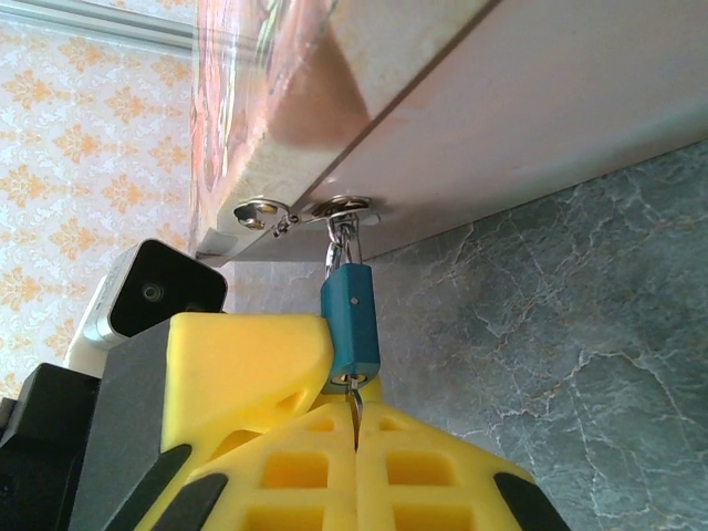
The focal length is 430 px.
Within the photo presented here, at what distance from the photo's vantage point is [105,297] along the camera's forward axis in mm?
166

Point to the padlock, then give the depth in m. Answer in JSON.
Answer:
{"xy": [350, 321], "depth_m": 0.096}

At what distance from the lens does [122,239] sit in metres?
0.638

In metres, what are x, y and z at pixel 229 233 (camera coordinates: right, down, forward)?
(-0.039, -0.008, 0.131)

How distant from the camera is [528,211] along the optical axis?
0.419ft

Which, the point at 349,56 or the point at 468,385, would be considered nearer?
the point at 349,56

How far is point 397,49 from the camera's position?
0.161ft

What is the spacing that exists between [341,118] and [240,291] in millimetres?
559

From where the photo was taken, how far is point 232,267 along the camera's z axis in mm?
660

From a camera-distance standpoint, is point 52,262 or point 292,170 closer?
point 292,170

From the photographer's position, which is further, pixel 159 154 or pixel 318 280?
pixel 159 154

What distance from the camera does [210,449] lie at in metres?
0.085

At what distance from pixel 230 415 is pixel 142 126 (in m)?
0.705

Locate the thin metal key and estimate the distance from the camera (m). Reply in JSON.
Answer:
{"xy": [354, 408], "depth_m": 0.088}

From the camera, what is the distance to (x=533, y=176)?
101mm

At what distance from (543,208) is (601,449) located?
64 millimetres

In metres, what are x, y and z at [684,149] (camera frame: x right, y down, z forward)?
(0.068, -0.023, 0.089)

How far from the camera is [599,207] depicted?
0.350ft

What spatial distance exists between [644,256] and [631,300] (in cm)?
1.1
